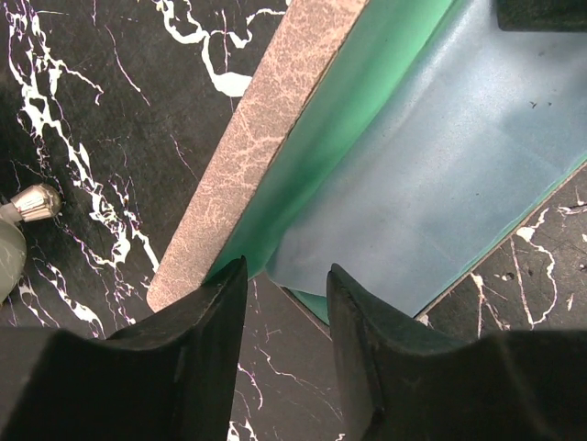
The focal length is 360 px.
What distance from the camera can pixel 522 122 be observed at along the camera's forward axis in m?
0.128

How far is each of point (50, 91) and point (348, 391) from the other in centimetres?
26.8

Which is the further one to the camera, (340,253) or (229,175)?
(340,253)

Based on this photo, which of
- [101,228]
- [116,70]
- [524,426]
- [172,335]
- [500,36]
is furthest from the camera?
[101,228]

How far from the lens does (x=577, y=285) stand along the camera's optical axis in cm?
13.7

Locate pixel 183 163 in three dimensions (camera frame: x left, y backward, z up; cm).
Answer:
(5.9, -20.7, 3.4)

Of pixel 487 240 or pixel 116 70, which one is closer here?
pixel 487 240

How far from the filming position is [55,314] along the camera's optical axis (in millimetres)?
305

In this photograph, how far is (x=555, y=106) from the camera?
0.123 m

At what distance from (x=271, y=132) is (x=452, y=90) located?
0.080 m

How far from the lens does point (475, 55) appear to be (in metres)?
0.128

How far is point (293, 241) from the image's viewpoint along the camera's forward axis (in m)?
0.154

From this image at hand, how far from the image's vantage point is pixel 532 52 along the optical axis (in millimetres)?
123

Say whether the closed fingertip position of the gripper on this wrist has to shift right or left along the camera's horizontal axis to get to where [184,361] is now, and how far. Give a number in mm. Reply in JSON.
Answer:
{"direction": "left", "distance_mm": 17}

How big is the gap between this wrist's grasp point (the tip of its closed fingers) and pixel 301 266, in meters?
0.012

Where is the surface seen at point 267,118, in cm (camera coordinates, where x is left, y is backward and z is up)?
(0.5, -9.2, 2.7)

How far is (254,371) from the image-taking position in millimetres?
220

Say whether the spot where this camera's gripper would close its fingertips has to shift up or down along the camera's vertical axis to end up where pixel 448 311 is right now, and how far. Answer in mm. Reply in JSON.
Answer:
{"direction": "down", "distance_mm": 21}

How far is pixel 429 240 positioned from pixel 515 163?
0.042 m

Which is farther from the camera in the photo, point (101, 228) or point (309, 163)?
point (101, 228)

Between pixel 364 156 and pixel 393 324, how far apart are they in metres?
0.079

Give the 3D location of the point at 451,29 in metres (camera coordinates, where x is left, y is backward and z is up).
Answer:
(-0.058, -0.126, 0.068)

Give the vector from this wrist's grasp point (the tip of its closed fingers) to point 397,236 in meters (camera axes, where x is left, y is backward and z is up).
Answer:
(-0.048, -0.002, 0.013)

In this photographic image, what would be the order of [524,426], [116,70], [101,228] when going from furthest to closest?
[101,228]
[116,70]
[524,426]

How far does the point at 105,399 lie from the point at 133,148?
203mm

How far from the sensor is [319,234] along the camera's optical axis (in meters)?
0.154

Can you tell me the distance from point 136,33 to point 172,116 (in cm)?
5.1
